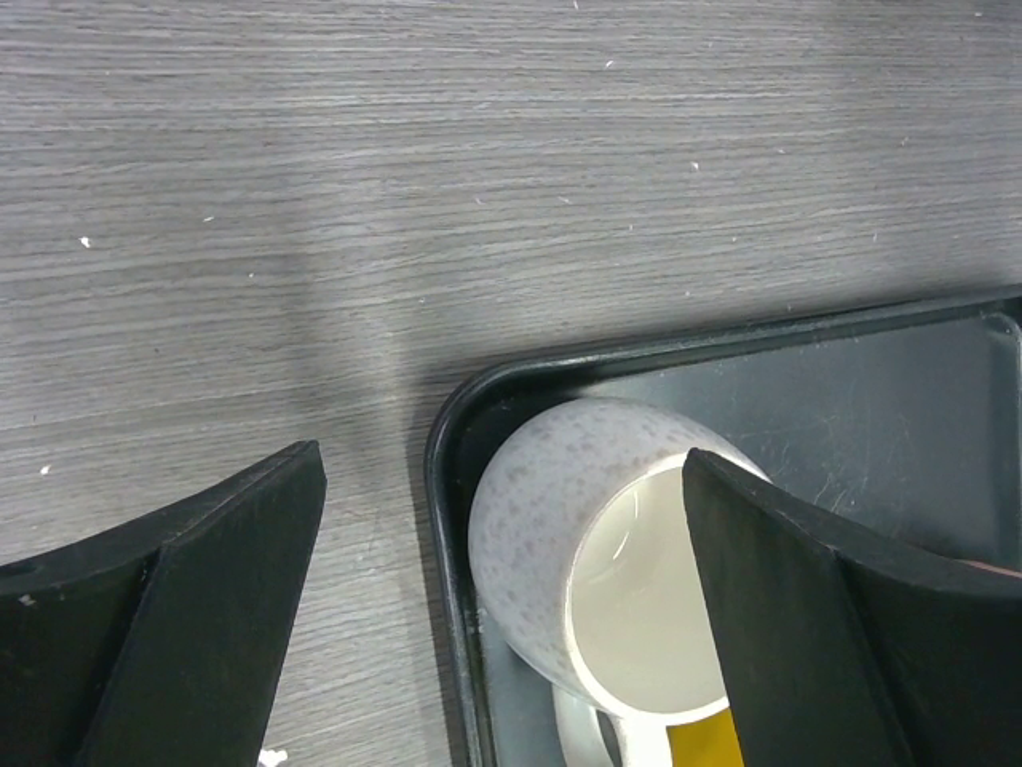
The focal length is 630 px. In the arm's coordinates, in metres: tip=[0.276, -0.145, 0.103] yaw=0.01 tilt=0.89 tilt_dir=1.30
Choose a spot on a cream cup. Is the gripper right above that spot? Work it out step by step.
Cream cup: at (607, 560)
Spot straight below the gripper: (441, 429)
Gap right in the image ≈ 0.071 m
Gap up in the image ≈ -0.056 m
Image right, in the arm's axes = (cos(yaw), sin(yaw)) = (cos(0.01), sin(0.01)) = (1.000, 0.010)
Image up, in the arm's axes = (-sin(yaw), cos(yaw)) = (-0.010, 1.000)
Move = gap right · image right + gap up · image up = 0.071 · (1.000, 0.010) + (-0.056) · (-0.010, 1.000) = (0.072, -0.055) m
Goal = tip + move = (0.276, -0.145) + (0.072, -0.055) = (0.348, -0.200) m
Length of the move = √(0.072² + (-0.055)²) = 0.091 m
Lined up (within 0.02 m)? 0.091 ≥ 0.02, so no
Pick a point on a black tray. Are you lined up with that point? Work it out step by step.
Black tray: at (719, 336)
Spot straight below the gripper: (441, 429)
Gap right in the image ≈ 0.107 m
Gap up in the image ≈ 0.034 m
Image right, in the arm's axes = (cos(yaw), sin(yaw)) = (cos(0.01), sin(0.01)) = (1.000, 0.010)
Image up, in the arm's axes = (-sin(yaw), cos(yaw)) = (-0.010, 1.000)
Move = gap right · image right + gap up · image up = 0.107 · (1.000, 0.010) + 0.034 · (-0.010, 1.000) = (0.107, 0.035) m
Goal = tip + move = (0.276, -0.145) + (0.107, 0.035) = (0.383, -0.110) m
Length of the move = √(0.107² + 0.035²) = 0.113 m
Lined up (within 0.02 m)? 0.113 ≥ 0.02, so no
